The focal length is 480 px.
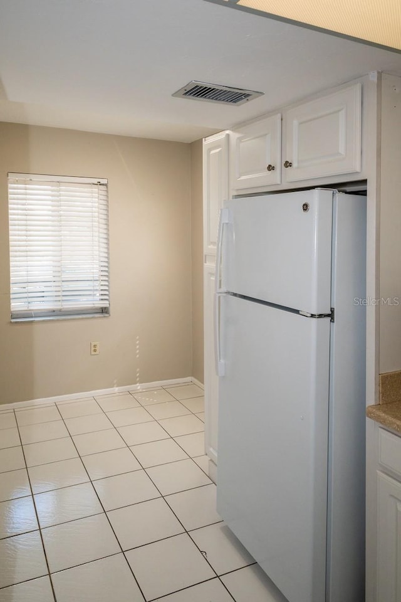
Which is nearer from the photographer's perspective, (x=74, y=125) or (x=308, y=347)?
(x=308, y=347)

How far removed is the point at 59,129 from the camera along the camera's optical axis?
416cm

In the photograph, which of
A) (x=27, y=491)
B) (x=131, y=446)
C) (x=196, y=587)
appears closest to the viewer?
(x=196, y=587)

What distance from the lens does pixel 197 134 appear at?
14.2 ft

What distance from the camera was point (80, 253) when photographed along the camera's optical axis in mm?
4371

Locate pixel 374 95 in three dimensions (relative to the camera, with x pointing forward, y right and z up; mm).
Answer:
(1688, 609, 718)

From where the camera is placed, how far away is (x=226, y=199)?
266cm

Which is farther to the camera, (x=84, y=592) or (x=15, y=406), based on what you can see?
(x=15, y=406)

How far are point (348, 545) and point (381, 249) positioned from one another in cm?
113

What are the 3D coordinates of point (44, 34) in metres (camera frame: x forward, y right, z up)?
(1.49, -0.48, 0.82)

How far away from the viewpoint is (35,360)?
4.23 meters

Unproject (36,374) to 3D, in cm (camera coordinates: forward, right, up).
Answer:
(425, -144, -65)

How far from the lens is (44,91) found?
206 cm

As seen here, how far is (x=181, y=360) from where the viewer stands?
4918mm

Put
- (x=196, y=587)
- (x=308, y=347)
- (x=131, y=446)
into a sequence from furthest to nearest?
1. (x=131, y=446)
2. (x=196, y=587)
3. (x=308, y=347)

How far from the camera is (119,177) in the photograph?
4.45 meters

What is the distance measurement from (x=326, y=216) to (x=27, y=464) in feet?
8.36

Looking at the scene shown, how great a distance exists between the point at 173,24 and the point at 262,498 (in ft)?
5.96

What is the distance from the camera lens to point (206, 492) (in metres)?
2.82

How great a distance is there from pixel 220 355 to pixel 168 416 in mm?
1862

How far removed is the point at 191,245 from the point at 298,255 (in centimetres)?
312

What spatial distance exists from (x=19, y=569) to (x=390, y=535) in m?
1.60

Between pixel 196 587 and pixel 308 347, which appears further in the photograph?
pixel 196 587
